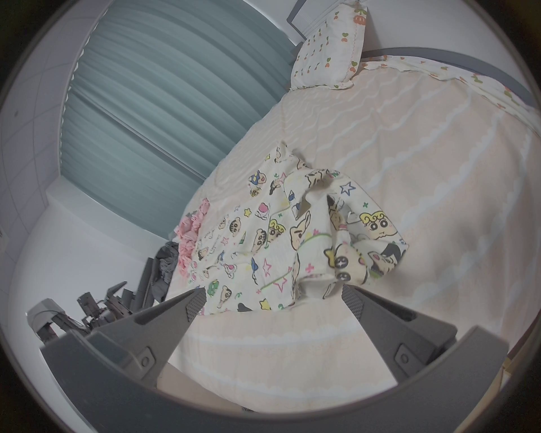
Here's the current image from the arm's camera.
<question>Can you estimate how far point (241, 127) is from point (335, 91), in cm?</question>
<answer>Roughly 114.3 cm in a straight line.</answer>
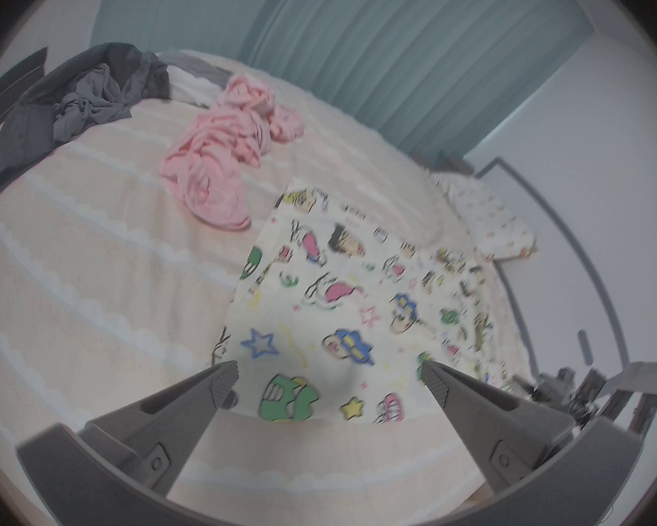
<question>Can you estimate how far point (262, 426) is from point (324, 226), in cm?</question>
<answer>Roughly 21.9 cm in a straight line.</answer>
